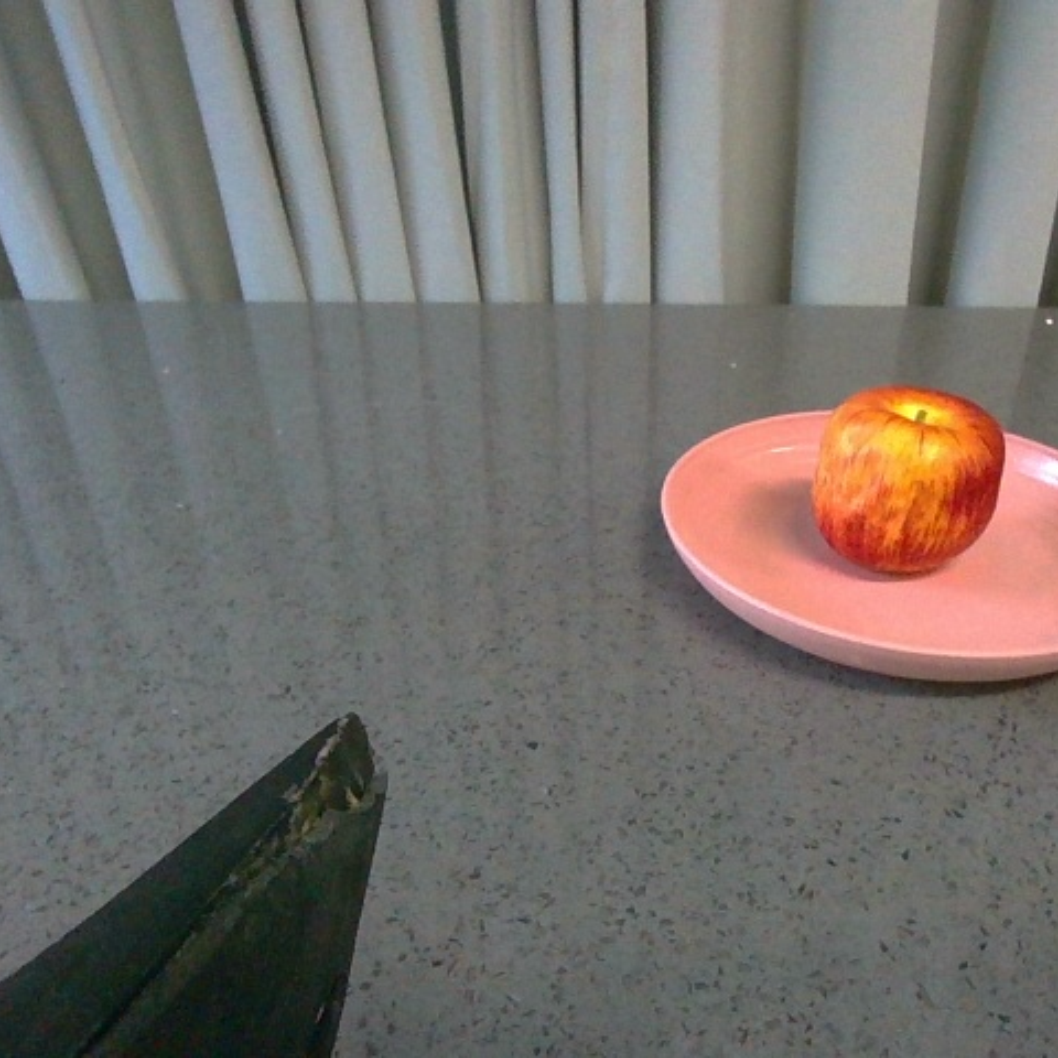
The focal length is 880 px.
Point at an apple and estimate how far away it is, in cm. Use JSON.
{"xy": [904, 490], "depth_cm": 30.7}
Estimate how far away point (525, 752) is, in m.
0.263
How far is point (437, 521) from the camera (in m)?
0.394
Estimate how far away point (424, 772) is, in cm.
25.6
